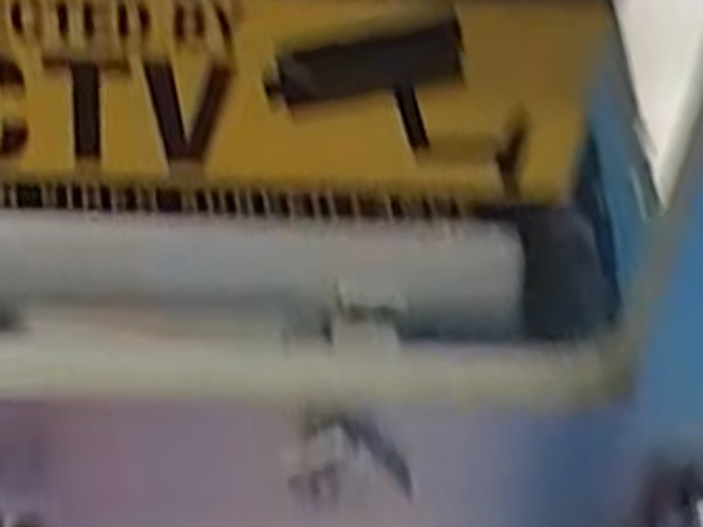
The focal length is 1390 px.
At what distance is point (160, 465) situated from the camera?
1.477 ft

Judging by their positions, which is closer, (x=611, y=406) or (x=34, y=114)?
(x=34, y=114)

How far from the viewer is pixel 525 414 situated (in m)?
0.458

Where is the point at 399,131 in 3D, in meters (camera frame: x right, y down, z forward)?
(0.013, -0.037, 0.390)

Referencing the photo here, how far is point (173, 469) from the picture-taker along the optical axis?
452mm

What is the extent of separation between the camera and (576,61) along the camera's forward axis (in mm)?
382

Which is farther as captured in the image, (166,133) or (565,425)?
(565,425)

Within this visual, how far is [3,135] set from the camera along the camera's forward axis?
0.382 meters

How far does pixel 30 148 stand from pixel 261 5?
0.079 meters

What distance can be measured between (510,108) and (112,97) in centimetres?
11.1

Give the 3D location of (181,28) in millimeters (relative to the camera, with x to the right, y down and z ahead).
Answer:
(-45, -62, 364)

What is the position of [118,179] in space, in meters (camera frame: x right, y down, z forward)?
(-0.067, -0.024, 0.394)

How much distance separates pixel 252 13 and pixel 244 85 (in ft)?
0.072

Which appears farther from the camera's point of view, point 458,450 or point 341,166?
point 458,450

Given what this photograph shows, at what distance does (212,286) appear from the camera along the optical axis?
48.1 centimetres

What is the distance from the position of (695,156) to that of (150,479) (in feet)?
0.657

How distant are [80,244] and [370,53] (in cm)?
12.9

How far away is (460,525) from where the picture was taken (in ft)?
1.600

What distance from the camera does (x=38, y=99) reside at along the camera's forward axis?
373 mm

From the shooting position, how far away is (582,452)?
0.467m

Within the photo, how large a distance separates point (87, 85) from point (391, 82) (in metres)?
0.082
